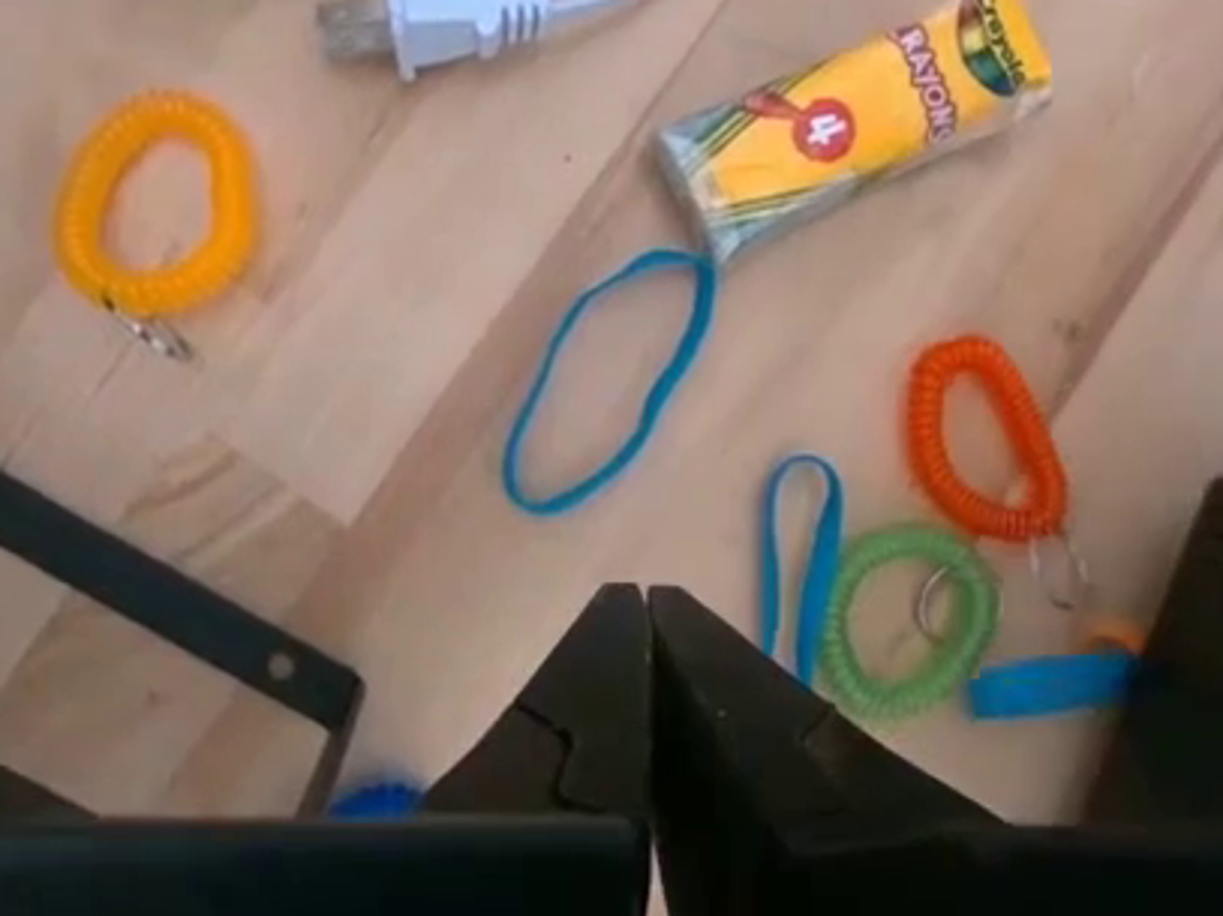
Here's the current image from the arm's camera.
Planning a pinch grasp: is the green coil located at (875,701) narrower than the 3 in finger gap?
yes
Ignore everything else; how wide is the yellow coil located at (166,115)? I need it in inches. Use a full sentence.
The breadth of the yellow coil located at (166,115) is about 1.8 in.
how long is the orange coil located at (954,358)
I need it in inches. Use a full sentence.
The length of the orange coil located at (954,358) is about 2.2 in.
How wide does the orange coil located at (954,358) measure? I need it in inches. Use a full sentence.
Edge to edge, the orange coil located at (954,358) spans 1.4 in.
